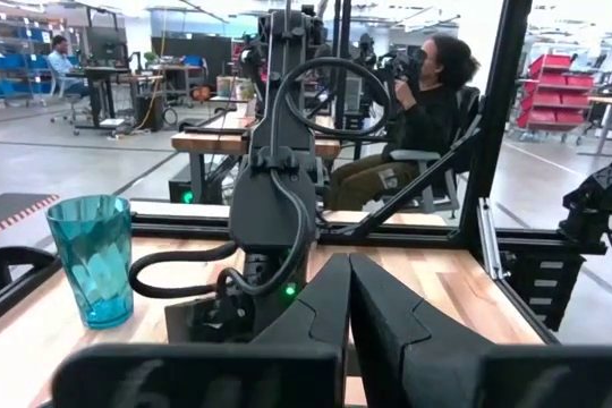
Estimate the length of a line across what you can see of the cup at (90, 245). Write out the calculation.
Actual size ~ 17.4 cm
Opposite edges: (86, 196), (98, 328)
Size in pixels = sqrt((98 - 86)**2 + (328 - 196)**2) = 133 px
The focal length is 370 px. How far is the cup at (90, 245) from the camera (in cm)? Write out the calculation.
Depth = focal length * actual size / size in pixels = 370 * 17.4 / 133 = 48.4 cm
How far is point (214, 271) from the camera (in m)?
0.628
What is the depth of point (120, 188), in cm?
353.7
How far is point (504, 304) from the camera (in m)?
0.575
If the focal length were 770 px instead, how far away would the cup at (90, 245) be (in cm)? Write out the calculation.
Depth = focal length * actual size / size in pixels = 770 * 17.4 / 133 = 100.7 cm
